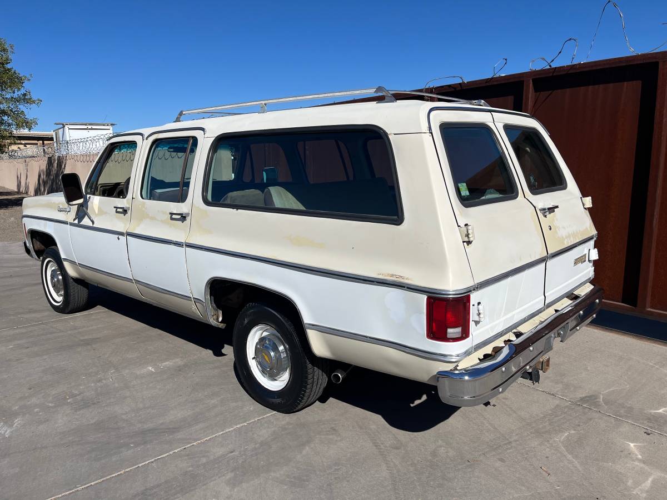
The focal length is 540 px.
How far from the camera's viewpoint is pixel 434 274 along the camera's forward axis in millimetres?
2654

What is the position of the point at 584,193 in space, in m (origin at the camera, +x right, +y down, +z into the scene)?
(2.60, -0.59, 5.58)

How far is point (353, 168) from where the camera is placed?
13.8 feet

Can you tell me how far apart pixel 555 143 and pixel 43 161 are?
76.7 ft

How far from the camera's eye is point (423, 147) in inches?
110

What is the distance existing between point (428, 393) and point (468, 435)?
1.98ft

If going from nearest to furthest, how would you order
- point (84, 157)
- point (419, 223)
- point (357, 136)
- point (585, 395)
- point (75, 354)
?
point (419, 223) → point (357, 136) → point (585, 395) → point (75, 354) → point (84, 157)

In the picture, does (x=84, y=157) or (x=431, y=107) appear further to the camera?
(x=84, y=157)

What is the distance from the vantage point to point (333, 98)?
11.7 ft

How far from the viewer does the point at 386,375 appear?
14.6 feet

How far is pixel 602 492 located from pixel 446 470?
2.70 feet

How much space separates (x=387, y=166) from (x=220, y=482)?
2.35 m

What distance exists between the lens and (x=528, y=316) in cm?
329

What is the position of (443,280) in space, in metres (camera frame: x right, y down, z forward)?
(0.54, 0.15, 2.62)

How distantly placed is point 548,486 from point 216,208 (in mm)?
2691

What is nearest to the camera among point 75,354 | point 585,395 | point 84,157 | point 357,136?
point 357,136

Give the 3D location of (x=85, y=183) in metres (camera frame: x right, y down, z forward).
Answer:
(-2.38, -0.64, 5.16)

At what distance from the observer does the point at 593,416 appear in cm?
369

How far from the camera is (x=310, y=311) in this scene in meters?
3.18

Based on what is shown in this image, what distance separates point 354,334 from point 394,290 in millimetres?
391

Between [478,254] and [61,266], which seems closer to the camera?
[478,254]

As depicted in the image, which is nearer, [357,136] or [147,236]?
[357,136]

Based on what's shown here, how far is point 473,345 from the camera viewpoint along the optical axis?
2793mm
